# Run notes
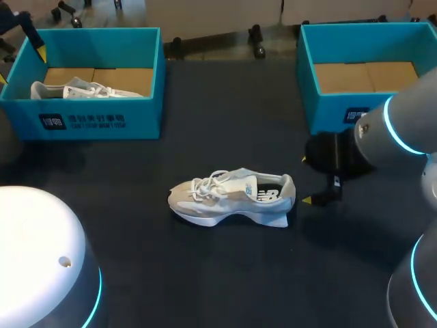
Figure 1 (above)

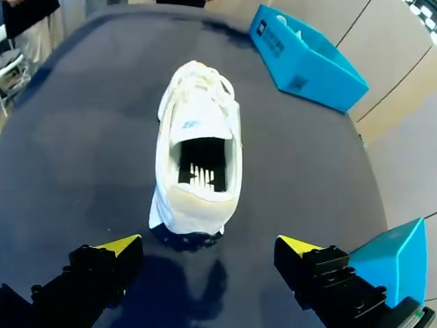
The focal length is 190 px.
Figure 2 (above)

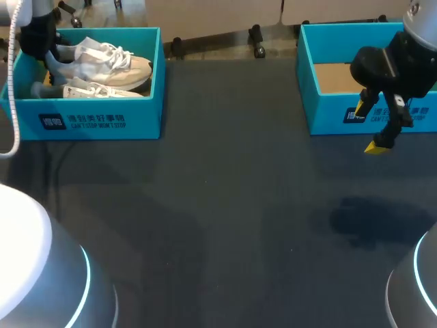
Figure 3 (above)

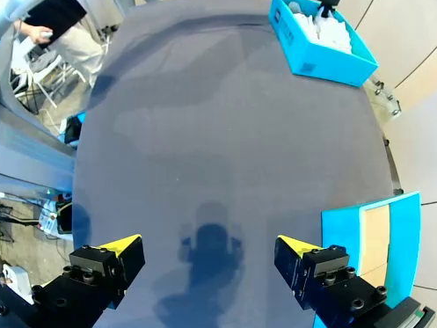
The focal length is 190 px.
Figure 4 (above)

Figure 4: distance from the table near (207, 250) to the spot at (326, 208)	30.5 cm
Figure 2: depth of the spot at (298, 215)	28.0 cm
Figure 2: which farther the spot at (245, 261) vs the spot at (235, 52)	The spot at (235, 52)
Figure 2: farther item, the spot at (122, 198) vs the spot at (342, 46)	The spot at (342, 46)
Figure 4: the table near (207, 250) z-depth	36.7 cm
